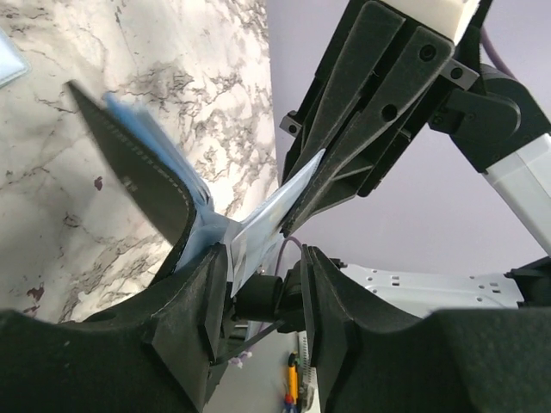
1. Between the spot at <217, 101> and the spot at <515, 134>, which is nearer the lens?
spot at <515, 134>
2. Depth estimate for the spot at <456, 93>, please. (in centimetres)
23.0
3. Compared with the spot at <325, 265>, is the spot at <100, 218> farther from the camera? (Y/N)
Y
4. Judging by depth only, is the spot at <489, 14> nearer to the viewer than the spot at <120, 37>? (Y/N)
N
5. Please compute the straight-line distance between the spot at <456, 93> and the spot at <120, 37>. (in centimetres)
24.5
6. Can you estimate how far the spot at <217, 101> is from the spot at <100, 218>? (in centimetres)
22.7
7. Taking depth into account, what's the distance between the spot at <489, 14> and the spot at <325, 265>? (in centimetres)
61.1
